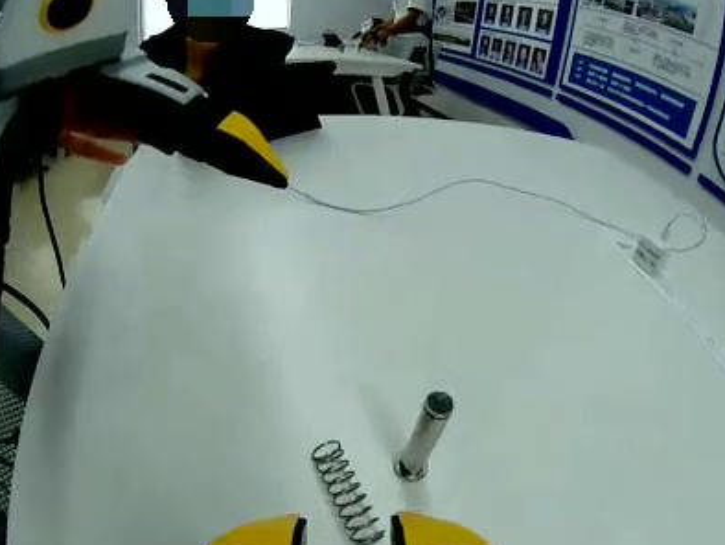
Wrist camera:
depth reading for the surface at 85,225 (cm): 186.0
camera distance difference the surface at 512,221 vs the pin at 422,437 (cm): 25.7
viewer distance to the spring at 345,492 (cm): 15.0
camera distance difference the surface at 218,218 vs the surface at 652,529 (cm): 21.2
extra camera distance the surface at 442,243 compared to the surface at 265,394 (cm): 14.4
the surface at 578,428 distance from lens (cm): 19.4
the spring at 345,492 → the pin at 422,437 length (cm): 4.5
